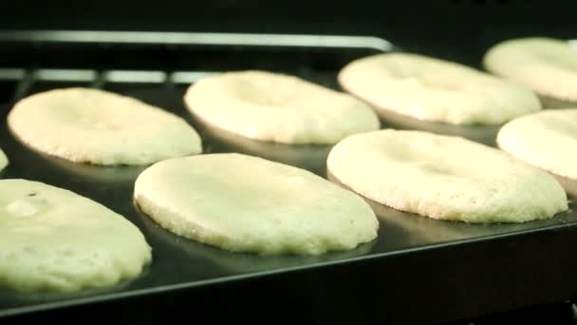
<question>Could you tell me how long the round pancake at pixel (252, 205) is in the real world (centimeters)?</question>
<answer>8.5 centimeters.</answer>
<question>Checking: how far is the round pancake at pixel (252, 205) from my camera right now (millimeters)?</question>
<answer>447 millimeters.</answer>
